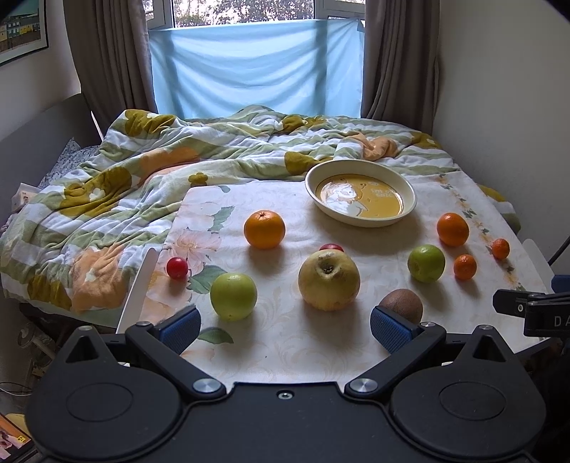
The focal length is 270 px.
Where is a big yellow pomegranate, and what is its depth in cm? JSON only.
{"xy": [328, 281], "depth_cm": 27.6}
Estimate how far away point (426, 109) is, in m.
1.259
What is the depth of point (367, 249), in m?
0.378
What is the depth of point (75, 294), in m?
0.568
